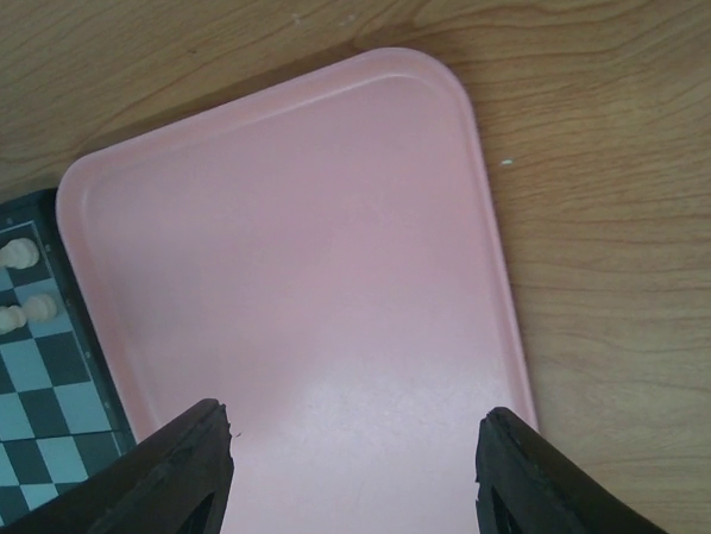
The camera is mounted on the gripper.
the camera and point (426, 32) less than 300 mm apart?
Yes

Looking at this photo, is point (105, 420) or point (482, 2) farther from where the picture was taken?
Point (105, 420)

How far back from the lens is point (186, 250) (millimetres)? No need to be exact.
Approximately 243 mm

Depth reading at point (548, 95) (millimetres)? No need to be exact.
Approximately 181 mm

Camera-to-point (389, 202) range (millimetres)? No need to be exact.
Approximately 207 mm

